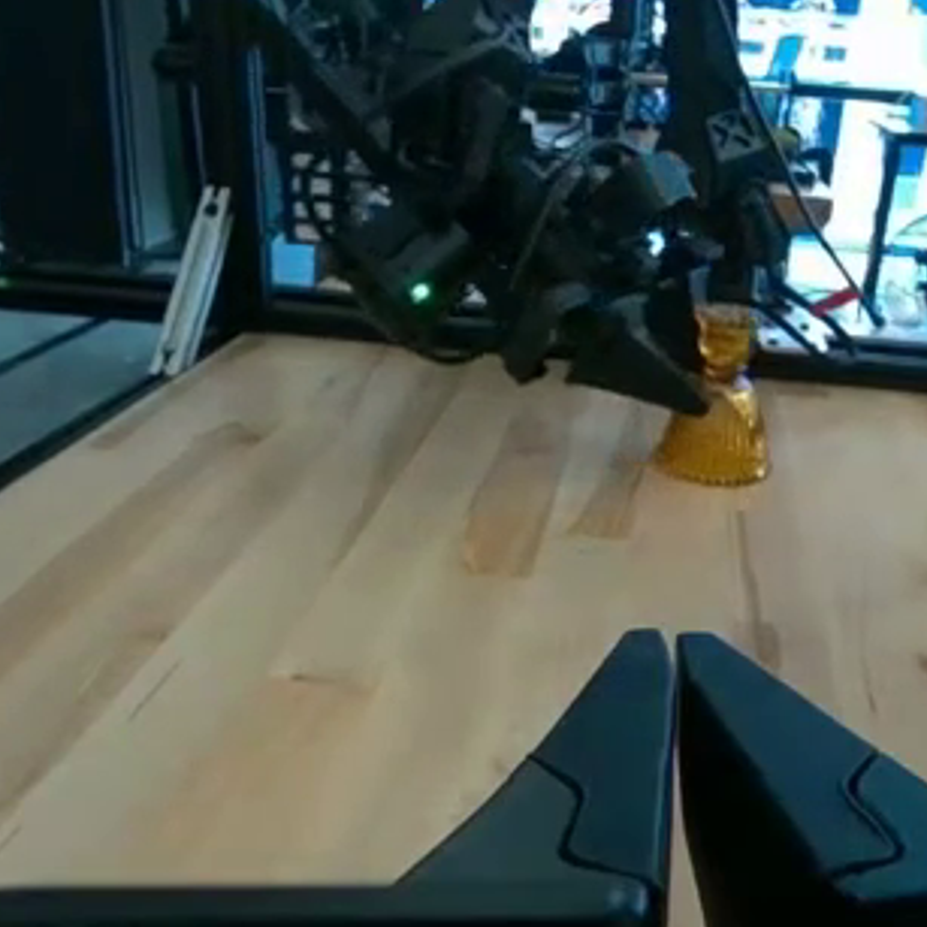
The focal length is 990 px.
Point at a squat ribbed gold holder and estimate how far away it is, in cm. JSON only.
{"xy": [714, 451], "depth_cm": 55.6}
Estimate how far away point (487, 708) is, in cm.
36.2
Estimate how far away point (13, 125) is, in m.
0.836
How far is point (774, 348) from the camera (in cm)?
74.5
